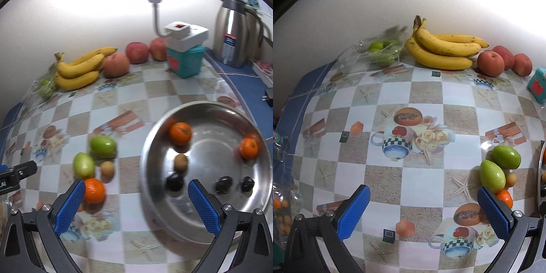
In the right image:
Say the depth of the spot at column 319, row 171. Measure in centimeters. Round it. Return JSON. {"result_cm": 22}
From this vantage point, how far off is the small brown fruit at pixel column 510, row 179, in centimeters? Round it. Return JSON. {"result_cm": 15}
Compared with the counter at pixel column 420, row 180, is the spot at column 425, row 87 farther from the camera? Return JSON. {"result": true}
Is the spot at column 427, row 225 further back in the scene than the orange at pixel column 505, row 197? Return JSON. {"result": true}
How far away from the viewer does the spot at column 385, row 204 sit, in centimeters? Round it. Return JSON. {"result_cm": 18}
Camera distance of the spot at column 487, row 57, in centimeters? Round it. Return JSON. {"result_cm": 23}
